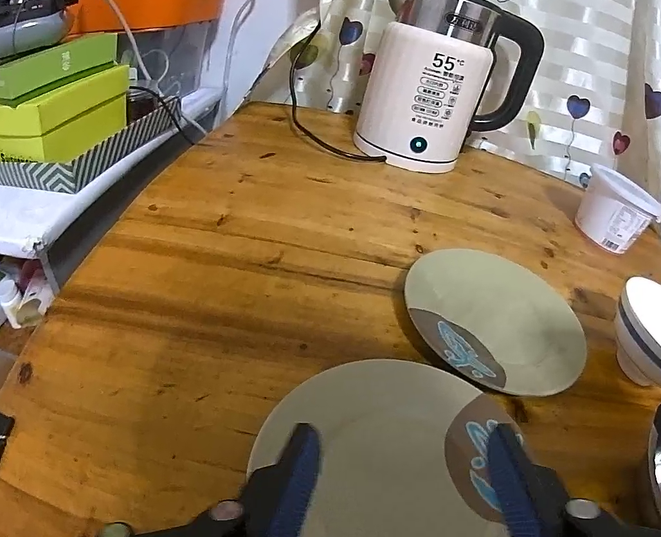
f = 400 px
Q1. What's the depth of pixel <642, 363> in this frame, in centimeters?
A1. about 22.6 cm

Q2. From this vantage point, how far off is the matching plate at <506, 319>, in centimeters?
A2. about 28.0 cm

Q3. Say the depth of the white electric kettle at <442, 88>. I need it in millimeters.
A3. about 414 mm

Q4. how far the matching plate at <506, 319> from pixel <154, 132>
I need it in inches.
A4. about 18.6 in

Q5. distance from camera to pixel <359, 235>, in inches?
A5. about 13.6 in

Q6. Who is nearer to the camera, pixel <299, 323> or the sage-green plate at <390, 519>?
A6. the sage-green plate at <390, 519>

